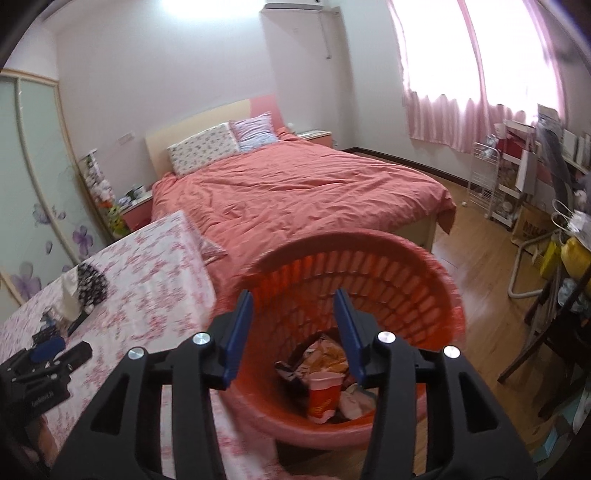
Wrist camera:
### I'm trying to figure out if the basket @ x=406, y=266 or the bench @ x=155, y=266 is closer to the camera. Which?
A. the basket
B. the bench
A.

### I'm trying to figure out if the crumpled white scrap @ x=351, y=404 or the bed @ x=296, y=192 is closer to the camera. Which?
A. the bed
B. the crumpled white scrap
B.

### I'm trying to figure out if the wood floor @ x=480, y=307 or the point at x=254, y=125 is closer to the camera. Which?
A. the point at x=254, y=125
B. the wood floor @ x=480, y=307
B.

